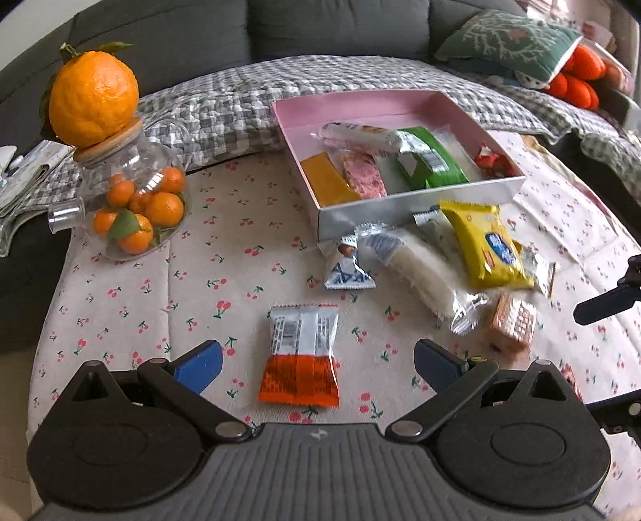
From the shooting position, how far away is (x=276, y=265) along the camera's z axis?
260 millimetres

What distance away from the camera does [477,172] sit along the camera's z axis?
0.297 meters

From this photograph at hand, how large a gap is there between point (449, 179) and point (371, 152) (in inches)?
3.29

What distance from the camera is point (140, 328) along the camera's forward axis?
222mm

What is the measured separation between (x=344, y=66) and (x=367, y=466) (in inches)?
29.93

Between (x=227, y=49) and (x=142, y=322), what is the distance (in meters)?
0.788

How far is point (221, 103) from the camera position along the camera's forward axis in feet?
1.197

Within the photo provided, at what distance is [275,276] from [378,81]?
389 mm

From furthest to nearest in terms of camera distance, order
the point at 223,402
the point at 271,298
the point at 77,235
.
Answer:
the point at 77,235
the point at 271,298
the point at 223,402

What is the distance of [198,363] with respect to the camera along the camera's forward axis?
10.8 cm

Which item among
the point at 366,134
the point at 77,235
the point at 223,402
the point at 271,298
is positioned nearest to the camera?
the point at 223,402

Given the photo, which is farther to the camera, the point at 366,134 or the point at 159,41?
the point at 159,41

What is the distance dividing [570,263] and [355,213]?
0.243 meters

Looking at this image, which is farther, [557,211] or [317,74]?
[317,74]

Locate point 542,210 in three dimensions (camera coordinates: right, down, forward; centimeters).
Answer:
(28.6, -7.9, 29.6)

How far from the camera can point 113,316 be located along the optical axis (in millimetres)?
230

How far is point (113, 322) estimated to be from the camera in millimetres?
226

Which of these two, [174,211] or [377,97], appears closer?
[174,211]

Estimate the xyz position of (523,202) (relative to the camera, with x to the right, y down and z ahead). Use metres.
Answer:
(0.260, -0.087, 0.305)

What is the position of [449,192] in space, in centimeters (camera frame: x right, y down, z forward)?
(12.3, -7.4, 25.3)

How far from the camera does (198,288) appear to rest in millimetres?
248

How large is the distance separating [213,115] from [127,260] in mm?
229

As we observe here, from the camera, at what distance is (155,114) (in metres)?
0.441
